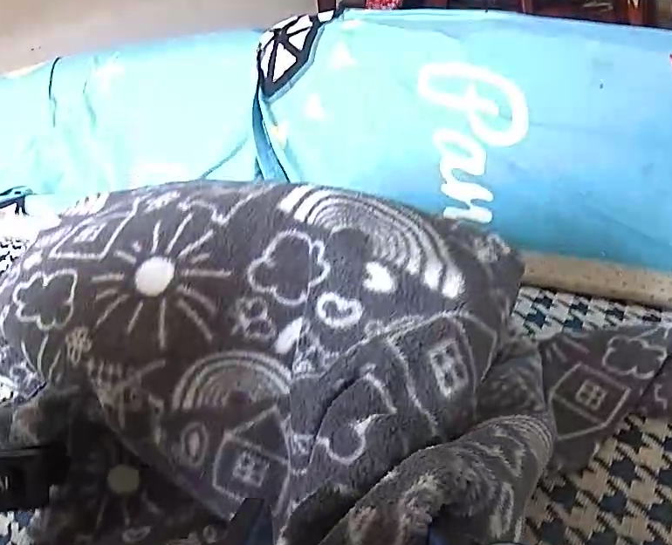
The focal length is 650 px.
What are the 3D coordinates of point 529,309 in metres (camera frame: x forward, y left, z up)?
(0.409, -0.125, -0.022)

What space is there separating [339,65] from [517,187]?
16.5 centimetres

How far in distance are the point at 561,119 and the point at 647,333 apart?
168 mm

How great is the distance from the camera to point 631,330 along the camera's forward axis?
0.345 meters

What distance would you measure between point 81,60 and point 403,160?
378 mm

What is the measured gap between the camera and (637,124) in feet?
1.324

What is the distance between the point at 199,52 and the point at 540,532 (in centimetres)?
47.6

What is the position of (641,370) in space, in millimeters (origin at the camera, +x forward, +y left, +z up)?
(314, -161, -48)

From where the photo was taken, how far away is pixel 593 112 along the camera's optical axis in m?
0.416

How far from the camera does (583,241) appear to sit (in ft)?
1.436

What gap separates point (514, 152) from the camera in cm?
44.6

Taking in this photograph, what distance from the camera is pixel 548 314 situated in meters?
0.401

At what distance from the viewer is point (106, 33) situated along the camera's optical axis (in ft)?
4.950

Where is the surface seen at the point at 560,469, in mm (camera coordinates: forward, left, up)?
(288, -108, -92)

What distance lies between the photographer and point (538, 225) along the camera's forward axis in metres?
0.451

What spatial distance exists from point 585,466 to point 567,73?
268 millimetres

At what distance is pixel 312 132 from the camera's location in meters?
0.510

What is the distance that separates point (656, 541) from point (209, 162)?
457 millimetres
